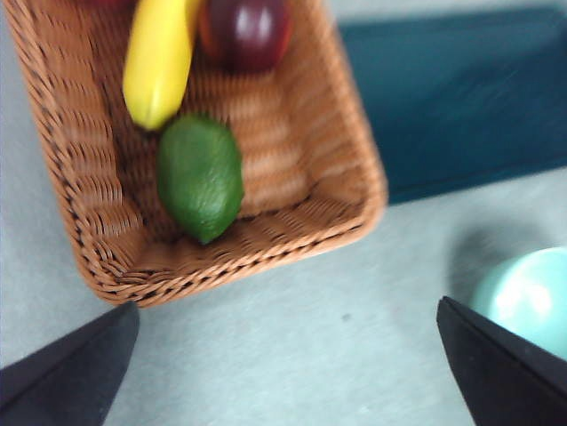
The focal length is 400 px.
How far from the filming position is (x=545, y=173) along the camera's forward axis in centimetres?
36.4

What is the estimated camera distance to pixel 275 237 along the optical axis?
0.266m

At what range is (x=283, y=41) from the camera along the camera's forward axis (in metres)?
0.278

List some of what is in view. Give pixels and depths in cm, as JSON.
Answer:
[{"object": "avocado", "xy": [200, 176], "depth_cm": 25.0}, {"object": "basket", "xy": [346, 176], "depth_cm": 28.0}]

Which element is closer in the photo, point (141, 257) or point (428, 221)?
point (141, 257)

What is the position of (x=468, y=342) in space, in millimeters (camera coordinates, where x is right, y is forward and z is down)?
(46, 101, 33)

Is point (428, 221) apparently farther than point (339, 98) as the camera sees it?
Yes

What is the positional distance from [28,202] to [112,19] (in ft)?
0.479

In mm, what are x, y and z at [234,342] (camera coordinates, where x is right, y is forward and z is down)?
(-37, 303, 97)

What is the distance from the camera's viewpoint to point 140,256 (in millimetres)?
271

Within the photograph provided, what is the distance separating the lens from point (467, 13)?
36.5 cm

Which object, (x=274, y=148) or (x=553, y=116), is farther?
(x=553, y=116)

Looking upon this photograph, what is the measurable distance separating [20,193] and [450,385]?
0.359m

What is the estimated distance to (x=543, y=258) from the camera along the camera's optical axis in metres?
0.315

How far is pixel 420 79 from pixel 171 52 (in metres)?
0.208

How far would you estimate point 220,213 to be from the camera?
256 mm

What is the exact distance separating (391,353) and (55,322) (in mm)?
251

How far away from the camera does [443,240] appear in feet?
1.119
